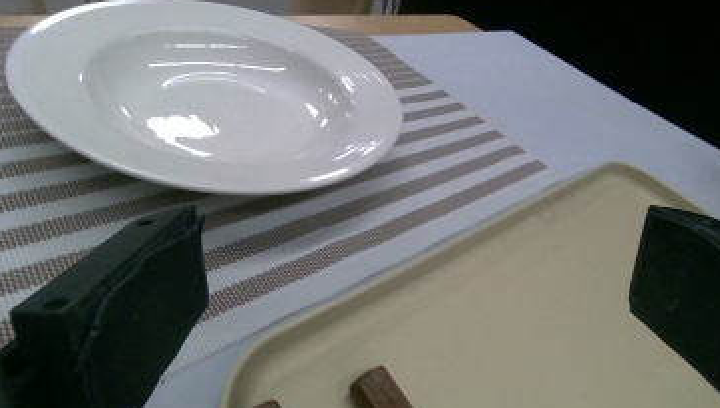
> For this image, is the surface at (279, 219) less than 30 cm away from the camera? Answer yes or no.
yes
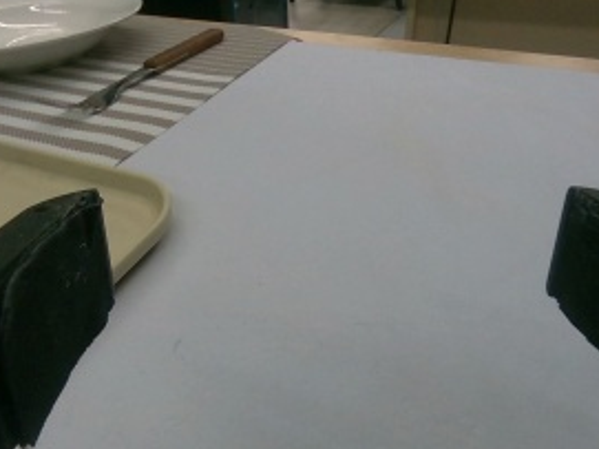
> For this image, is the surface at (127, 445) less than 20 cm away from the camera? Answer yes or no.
yes
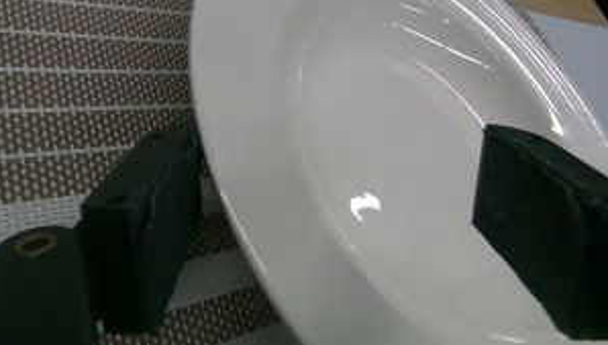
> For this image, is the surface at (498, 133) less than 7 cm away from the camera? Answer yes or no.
no
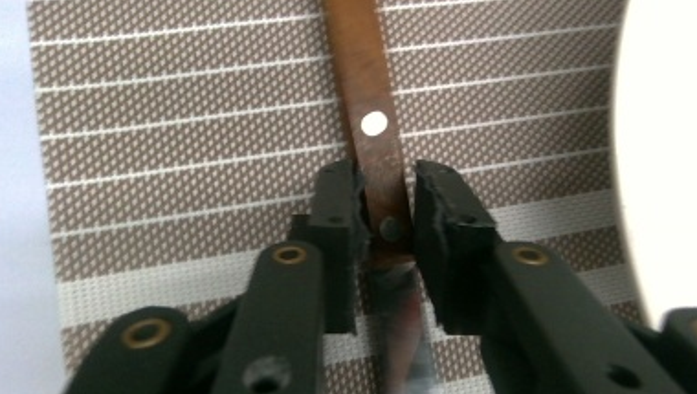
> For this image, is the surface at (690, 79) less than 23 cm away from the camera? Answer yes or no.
yes
